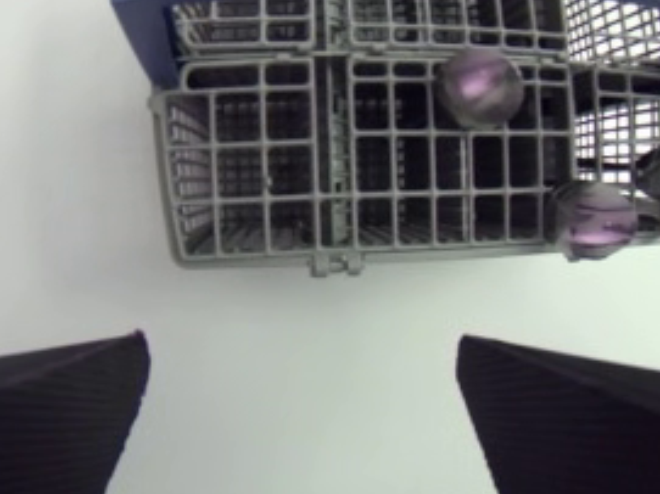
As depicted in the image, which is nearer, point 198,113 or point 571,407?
point 571,407

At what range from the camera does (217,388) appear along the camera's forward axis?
0.318 meters

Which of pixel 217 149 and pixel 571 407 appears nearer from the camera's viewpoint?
pixel 571 407

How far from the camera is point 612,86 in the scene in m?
0.199

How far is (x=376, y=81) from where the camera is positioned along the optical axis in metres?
0.186

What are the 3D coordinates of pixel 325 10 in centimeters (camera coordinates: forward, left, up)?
(18.4, 0.1, 8.4)

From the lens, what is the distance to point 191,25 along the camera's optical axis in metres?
0.177

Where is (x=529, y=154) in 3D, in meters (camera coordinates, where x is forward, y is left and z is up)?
(0.203, -0.078, 0.035)

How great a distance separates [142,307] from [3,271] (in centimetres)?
9.4

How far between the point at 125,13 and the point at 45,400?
8.0 cm

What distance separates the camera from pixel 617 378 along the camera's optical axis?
0.212 feet

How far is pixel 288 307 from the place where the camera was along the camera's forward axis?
1.037 feet

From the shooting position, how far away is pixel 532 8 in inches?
7.45

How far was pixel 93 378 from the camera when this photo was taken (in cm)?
8.4

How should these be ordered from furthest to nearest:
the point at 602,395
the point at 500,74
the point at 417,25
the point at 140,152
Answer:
the point at 140,152
the point at 417,25
the point at 500,74
the point at 602,395

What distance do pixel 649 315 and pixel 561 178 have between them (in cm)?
20.5

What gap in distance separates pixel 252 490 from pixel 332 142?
0.791 feet

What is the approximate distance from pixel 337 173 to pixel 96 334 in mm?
199

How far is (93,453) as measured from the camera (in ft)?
0.275

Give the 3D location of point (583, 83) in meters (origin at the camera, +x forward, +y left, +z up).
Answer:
(0.198, -0.102, 0.064)

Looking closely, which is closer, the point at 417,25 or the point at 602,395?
the point at 602,395

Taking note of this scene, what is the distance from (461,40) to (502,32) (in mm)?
16

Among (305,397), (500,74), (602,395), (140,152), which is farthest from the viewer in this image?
(305,397)
